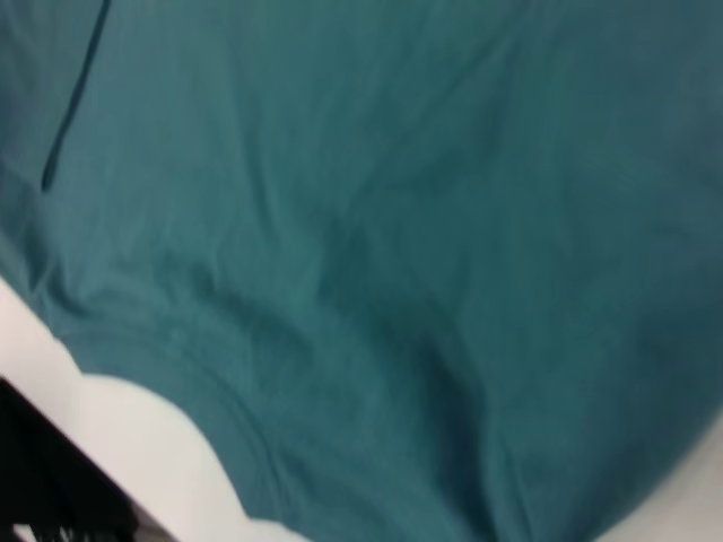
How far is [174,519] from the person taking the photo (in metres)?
0.340

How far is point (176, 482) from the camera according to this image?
33.9 cm

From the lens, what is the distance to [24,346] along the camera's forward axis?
16.67 inches

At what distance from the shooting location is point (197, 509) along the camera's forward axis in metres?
0.330

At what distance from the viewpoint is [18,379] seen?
0.428m

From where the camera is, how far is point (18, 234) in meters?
0.421

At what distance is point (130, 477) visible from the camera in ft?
1.182
